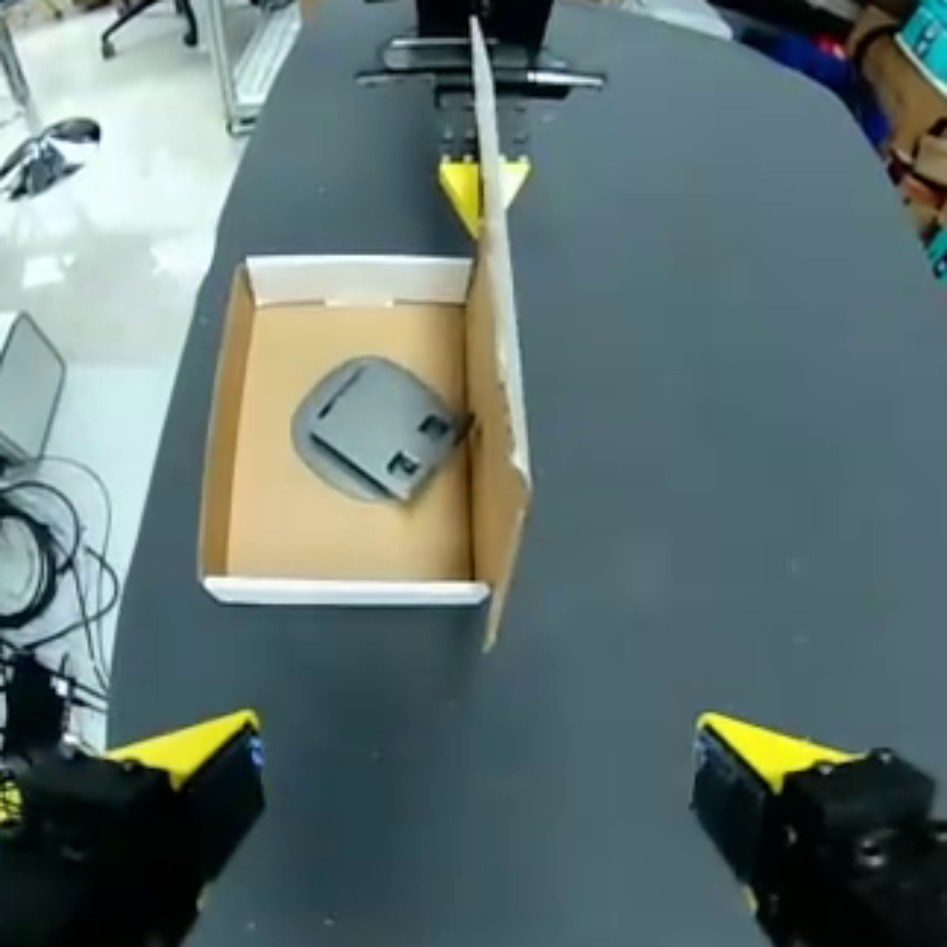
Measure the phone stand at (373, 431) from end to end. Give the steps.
Actual span ≈ 7.8 cm
Opposite edges: (331, 486), (416, 377)
Apparent span = √((416 - 331)² + (486 - 377)²) = 138 px
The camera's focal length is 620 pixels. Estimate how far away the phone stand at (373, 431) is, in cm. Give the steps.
Depth = focal length · actual span / apparent span = 620 · 7.8 / 138 = 35.0 cm
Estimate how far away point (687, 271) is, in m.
0.44
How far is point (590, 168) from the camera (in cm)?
46.3
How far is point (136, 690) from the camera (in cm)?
28.9
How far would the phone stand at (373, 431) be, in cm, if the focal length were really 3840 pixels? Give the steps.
Depth = focal length · actual span / apparent span = 3840 · 7.8 / 138 = 217.0 cm
